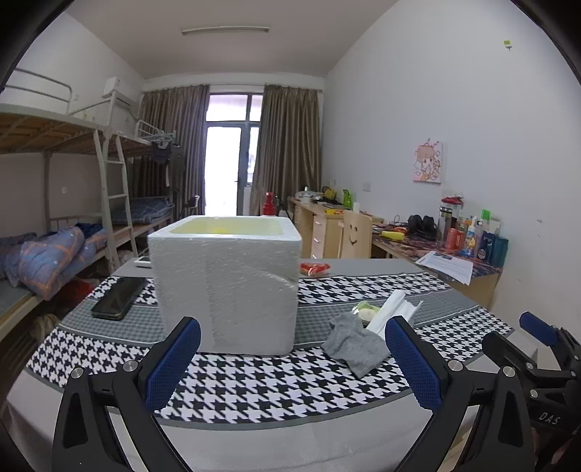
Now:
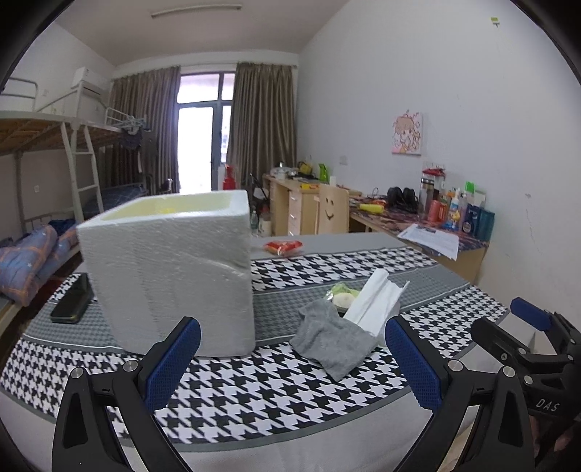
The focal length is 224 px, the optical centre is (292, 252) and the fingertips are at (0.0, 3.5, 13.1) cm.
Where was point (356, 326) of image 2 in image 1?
[376, 335]
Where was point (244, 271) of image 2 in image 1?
[294, 284]
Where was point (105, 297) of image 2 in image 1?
[167, 298]
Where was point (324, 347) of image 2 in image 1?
[350, 350]
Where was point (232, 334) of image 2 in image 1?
[278, 334]
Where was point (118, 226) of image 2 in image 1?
[192, 239]
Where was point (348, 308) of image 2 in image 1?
[370, 321]
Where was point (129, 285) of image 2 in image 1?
[194, 289]
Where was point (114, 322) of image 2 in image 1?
[171, 320]
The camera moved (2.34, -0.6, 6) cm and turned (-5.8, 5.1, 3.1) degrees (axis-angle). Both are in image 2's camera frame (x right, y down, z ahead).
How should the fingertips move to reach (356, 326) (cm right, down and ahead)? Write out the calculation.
In image 1: (376, 335)
Lens distortion: too large to triangulate
Depth by eye ≈ 26.1 cm
Right of the camera ≈ 8.0 cm
Down from the camera ≈ 9.2 cm
Offset = (right, down, depth) - fingertips = (8.0, 9.2, 26.1) - (0.0, 3.5, 13.1) = (8.0, 5.7, 13.0) cm
Between the fingers? no
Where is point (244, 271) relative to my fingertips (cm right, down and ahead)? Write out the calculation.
In image 1: (294, 284)
Lens distortion: small
Corrected for the turn = (294, 284) rotated by (5.8, -5.1, -3.1) degrees = (275, 262)
Shift in x = 275 - 244 = 31 px
Pixels from centre = 275 - 292 = -17 px
Depth = (focal length · move right - pixels from centre · move ahead) / shift = (224 · 2.34 - (-17) · 6) / 31 = (524.16 - (-102)) / 31 = 626.16 / 31 = 20.2 cm
Right of the camera = (x - centre x) · depth / focal length = (244 - 292) · 20.2 / 224 = -4.3 cm
Down from the camera = (y - centre y) · depth / focal length = (271 - 252) · 20.2 / 224 = 1.7 cm
Offset = (right, down, depth) - fingertips = (-4.3, 1.7, 20.2) - (0.0, 3.5, 13.1) = (-4.3, -1.8, 7.1) cm
Between the fingers? no
